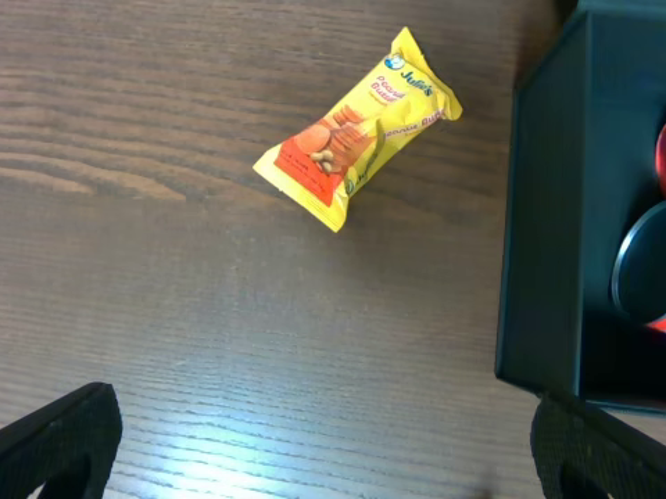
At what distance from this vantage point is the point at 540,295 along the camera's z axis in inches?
8.47

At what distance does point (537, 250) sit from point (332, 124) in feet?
0.422

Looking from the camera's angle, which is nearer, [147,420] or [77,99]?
[147,420]

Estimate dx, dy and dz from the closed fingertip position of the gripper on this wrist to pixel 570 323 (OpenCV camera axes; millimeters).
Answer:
(99, -4, 88)

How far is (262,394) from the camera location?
0.263 meters

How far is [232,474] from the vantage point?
0.840 ft

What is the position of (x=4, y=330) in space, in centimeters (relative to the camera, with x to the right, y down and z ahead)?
(-20.1, 5.0, 26.8)

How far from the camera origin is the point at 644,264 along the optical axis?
0.242 m

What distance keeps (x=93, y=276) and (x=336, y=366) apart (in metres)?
0.158

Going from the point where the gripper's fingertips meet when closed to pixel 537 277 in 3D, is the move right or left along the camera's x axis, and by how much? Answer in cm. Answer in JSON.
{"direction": "right", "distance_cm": 10.3}

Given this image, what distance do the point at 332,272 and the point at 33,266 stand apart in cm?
18.6

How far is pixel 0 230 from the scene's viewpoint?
0.277 metres

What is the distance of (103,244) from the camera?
276mm

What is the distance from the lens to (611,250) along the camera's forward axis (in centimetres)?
26.9

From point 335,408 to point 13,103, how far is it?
0.286 meters

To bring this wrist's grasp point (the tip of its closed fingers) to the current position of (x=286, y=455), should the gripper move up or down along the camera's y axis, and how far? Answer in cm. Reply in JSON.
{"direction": "down", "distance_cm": 8.5}

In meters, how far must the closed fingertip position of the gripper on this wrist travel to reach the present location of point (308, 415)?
0.178

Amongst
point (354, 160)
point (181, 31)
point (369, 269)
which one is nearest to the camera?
point (354, 160)

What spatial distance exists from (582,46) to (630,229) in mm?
121

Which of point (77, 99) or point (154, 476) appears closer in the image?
point (154, 476)

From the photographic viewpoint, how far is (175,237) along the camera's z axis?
27.6 centimetres

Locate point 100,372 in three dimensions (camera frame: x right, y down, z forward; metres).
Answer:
(-0.139, 0.073, 0.265)

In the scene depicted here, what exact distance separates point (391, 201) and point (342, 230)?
3.6cm

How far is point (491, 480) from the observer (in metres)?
0.255

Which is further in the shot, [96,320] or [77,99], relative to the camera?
[77,99]

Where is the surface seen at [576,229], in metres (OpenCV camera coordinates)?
(0.101, -0.008, 0.189)

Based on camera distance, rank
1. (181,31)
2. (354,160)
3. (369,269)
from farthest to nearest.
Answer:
(181,31) → (369,269) → (354,160)
